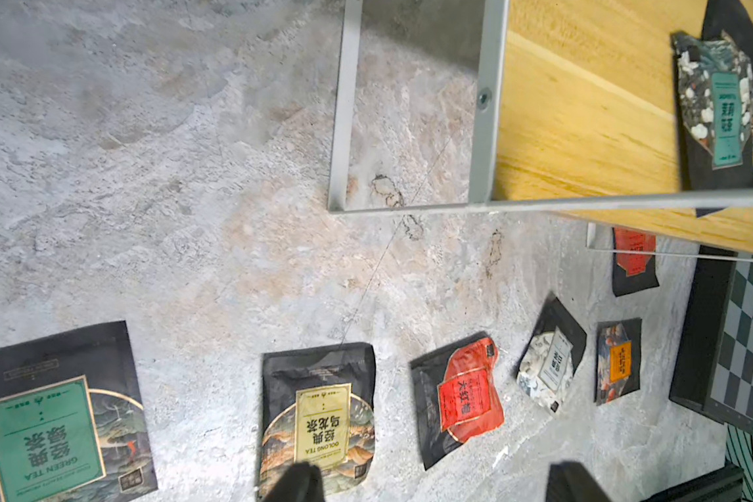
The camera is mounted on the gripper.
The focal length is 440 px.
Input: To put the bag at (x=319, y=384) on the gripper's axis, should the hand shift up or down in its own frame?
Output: Down.
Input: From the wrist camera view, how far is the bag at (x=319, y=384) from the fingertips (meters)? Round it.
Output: 0.21 metres.
